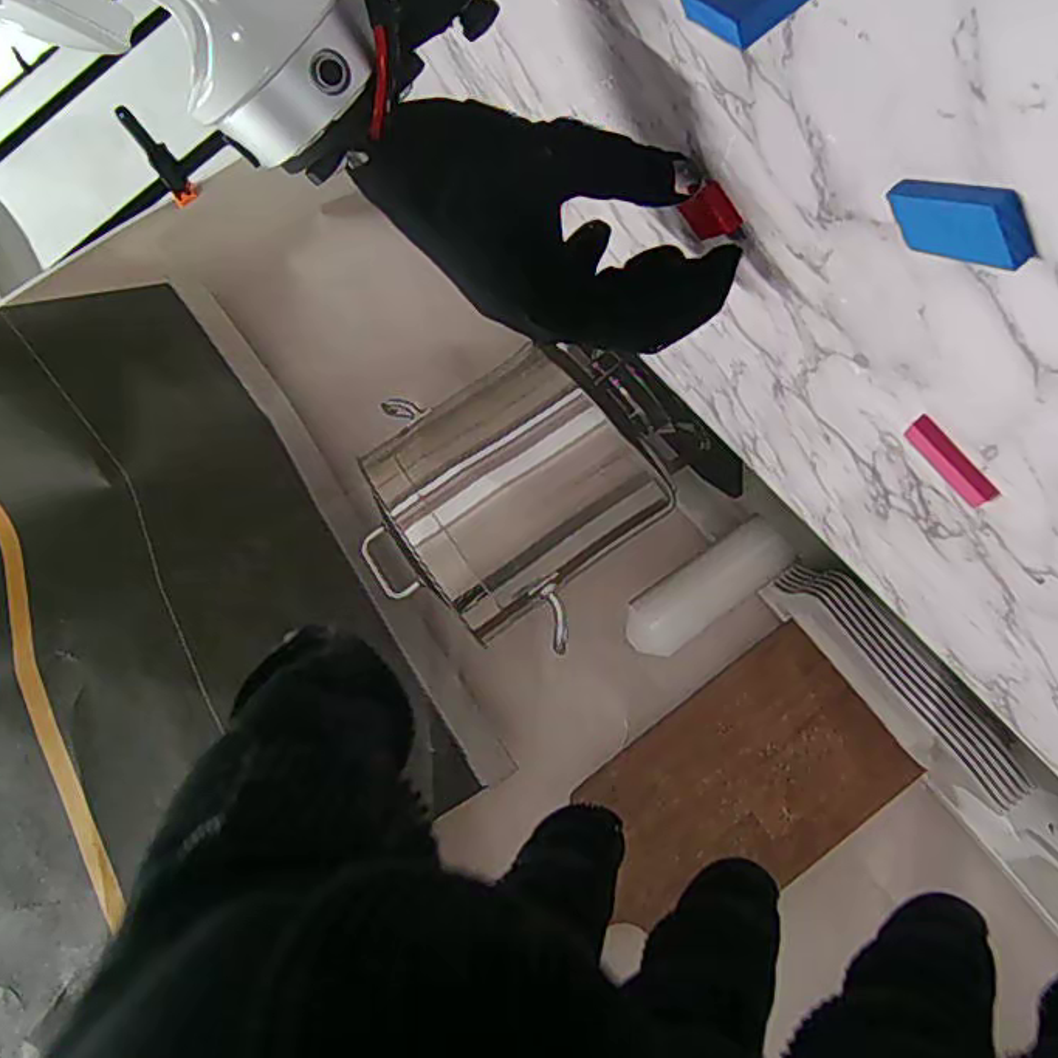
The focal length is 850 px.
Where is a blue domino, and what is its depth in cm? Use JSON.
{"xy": [959, 219], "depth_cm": 22.0}
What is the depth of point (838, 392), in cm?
41.5
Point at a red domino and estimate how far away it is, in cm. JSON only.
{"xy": [967, 479], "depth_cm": 34.1}
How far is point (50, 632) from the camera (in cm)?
82.5
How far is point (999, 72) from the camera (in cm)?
18.2
